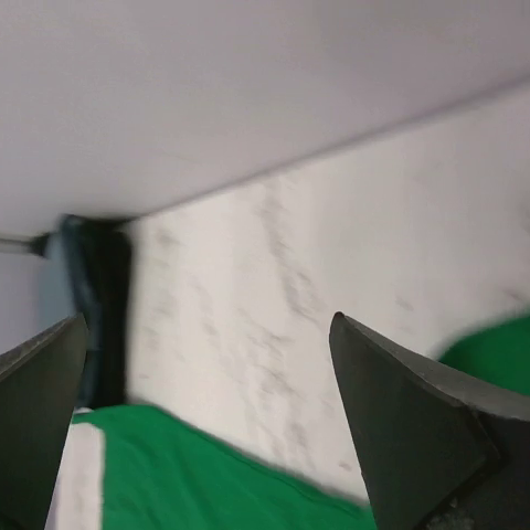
(1) Is the green cloth @ (172, 477) left or right of the robot hand?
Solution: left
(2) What forward distance along the tool axis separates the fingertips from the green cloth @ (172, 477)?
Solution: approx. 2.4 centimeters
